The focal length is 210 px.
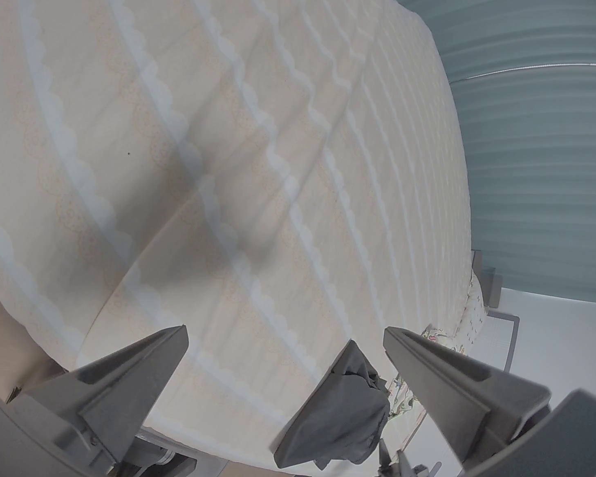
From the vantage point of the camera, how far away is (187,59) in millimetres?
123

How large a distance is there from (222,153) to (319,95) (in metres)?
0.142

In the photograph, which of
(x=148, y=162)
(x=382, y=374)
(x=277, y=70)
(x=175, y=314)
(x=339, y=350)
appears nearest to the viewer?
(x=148, y=162)

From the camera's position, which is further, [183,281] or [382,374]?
[382,374]

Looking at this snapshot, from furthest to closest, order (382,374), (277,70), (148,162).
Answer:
(382,374), (277,70), (148,162)

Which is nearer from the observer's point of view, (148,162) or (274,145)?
(148,162)

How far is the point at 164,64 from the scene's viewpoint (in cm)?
11.3

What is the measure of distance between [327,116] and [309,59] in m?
0.075

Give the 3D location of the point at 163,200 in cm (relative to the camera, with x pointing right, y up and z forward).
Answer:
(-9.4, 2.6, 13.0)

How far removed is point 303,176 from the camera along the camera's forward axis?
210 millimetres

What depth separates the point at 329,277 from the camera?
0.833 feet

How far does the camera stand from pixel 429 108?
0.491 meters

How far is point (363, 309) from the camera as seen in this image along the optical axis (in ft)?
1.039

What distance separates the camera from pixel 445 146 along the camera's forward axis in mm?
601

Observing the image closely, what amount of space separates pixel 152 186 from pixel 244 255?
0.092 meters

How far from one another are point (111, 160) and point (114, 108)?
0.125 feet

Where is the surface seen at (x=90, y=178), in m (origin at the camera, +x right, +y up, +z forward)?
(-0.133, 0.038, 0.096)

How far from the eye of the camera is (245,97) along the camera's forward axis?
0.161 metres

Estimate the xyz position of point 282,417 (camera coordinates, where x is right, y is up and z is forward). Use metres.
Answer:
(-0.016, -0.237, 0.233)

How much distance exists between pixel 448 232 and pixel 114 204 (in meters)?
0.840

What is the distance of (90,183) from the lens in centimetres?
9.7

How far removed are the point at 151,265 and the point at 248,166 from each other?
109 millimetres

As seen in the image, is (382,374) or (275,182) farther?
(382,374)
